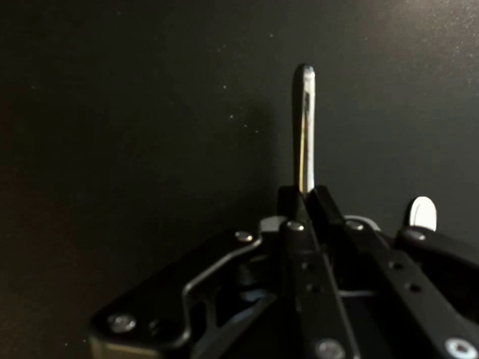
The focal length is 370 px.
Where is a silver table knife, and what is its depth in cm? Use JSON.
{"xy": [308, 127], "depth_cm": 16.9}
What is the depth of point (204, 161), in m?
0.185
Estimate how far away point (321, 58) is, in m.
0.204
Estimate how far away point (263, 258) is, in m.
0.121
